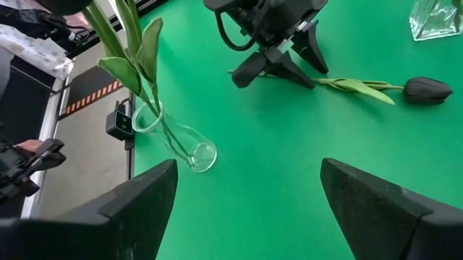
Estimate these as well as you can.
Operator: Out of the leaf at (116, 65) and the dark bud at (427, 91), which is closer to the end effector?
Robot: Pretty sure it's the leaf.
Operator: you're the gripper. is the slim vase at (193, 150) less than 13 cm from your fingertips? Return a boolean.
Robot: false
